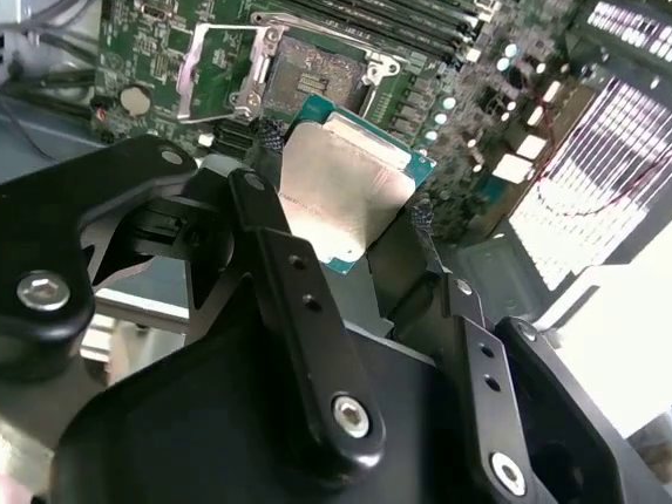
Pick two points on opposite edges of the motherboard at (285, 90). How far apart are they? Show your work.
Real size: about 30.8 cm
Edge pixels: (96, 90), (549, 90)
Size in the image = 549 - 96 = 453 px
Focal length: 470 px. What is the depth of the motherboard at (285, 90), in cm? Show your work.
Distance from the camera = focal length * real size / size in the image = 470 * 30.8 / 453 = 32.0 cm
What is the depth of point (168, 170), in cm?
9.9
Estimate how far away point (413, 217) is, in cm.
14.7
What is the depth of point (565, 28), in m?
0.294
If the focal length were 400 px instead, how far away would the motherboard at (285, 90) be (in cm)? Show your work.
Distance from the camera = focal length * real size / size in the image = 400 * 30.8 / 453 = 27.2 cm
